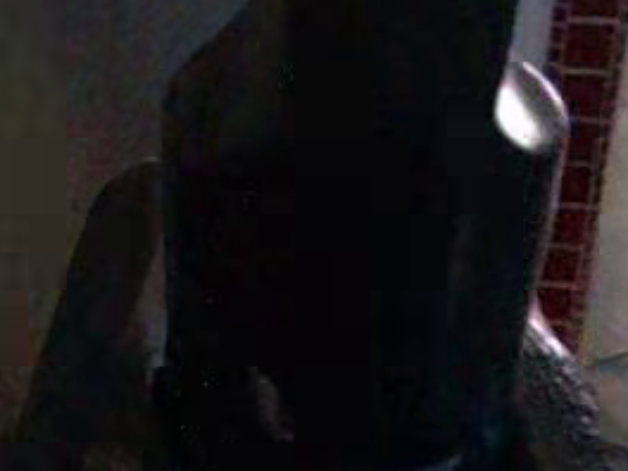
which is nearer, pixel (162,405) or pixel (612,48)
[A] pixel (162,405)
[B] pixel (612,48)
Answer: [A]
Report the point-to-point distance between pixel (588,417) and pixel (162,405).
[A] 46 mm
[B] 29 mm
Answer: [B]
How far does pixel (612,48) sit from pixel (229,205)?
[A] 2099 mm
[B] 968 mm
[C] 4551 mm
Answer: [B]
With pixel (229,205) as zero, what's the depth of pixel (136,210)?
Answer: 24 mm.
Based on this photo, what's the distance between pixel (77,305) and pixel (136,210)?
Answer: 12 mm.
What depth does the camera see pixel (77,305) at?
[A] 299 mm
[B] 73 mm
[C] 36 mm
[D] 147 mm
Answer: [B]
